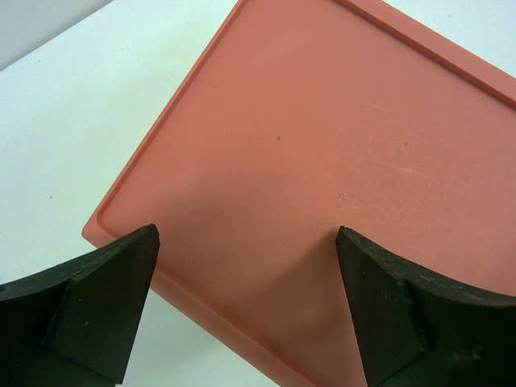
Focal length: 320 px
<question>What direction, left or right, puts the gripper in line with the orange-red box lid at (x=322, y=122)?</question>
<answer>right</answer>
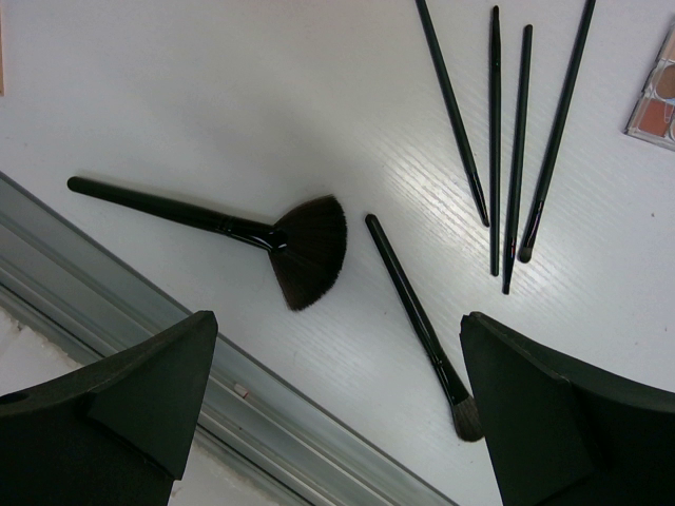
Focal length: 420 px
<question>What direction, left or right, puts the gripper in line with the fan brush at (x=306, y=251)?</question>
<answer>left</answer>
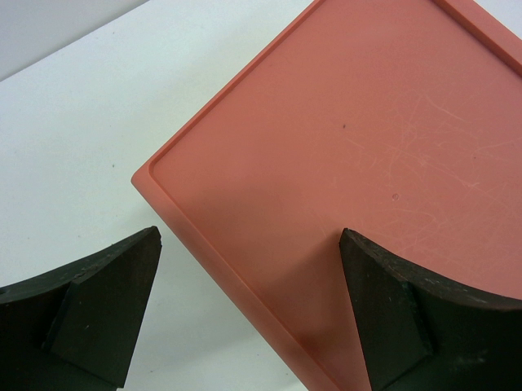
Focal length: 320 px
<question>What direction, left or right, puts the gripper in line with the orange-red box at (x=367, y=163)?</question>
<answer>right</answer>
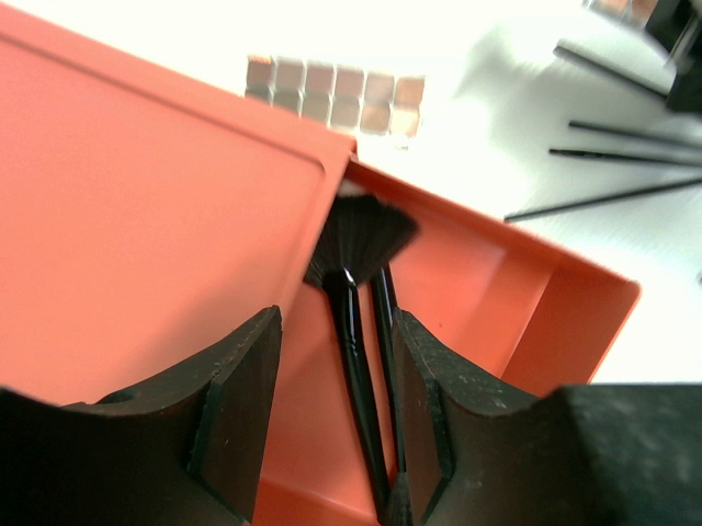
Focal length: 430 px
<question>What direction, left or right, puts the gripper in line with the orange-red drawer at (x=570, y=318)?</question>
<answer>right</answer>
